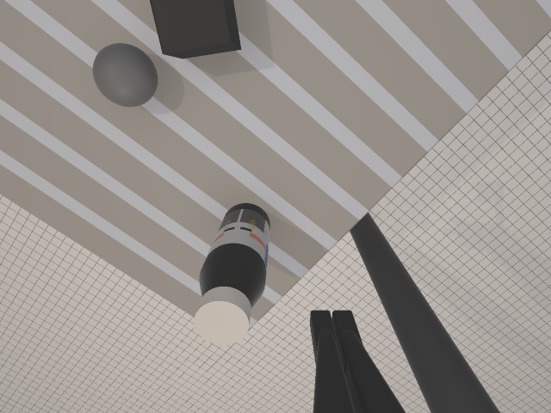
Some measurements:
Give me the range from the camera to the bottle near (x=233, y=274). A rough figure will do.
Answer: 8 inches
Camera-to-ball near (x=125, y=75) range? A rough figure will do.
Answer: 8 inches
Which has more distance from the camera: point (x=39, y=334) or point (x=125, y=147)?
Answer: point (x=39, y=334)
Judging from the image, how far is the bottle near (x=233, y=274) from the ball near (x=125, y=75)? A rough figure will do.
Answer: 6 inches
Quick one: point (x=69, y=15) or point (x=232, y=319), which is farther out from the camera?
Answer: point (x=69, y=15)
